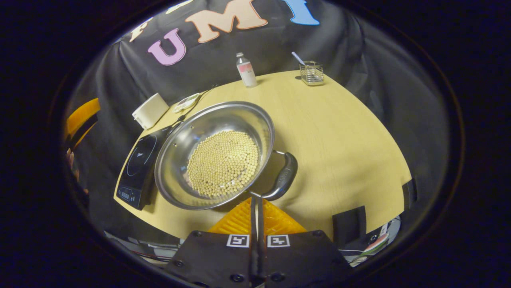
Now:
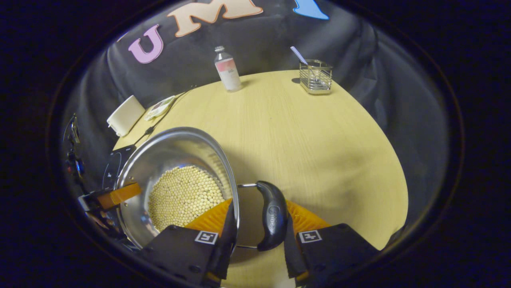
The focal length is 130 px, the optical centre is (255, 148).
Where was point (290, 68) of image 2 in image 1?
[293, 69]
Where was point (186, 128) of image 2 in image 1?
[232, 101]
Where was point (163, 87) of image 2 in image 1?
[186, 87]
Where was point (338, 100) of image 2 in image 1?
[331, 89]
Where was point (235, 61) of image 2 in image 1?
[252, 64]
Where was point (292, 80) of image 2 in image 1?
[295, 77]
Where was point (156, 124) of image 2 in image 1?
[186, 113]
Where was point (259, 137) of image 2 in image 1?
[276, 111]
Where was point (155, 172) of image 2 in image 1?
[198, 137]
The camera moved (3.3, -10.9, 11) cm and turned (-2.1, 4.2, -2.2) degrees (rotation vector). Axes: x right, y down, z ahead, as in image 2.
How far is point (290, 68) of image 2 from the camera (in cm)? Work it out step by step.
Match in image 1: (293, 69)
Lens distortion: too large to triangulate
Depth: about 46.6 cm
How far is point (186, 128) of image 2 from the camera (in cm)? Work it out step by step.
Match in image 1: (232, 101)
Lens distortion: too large to triangulate
Depth: about 18.2 cm
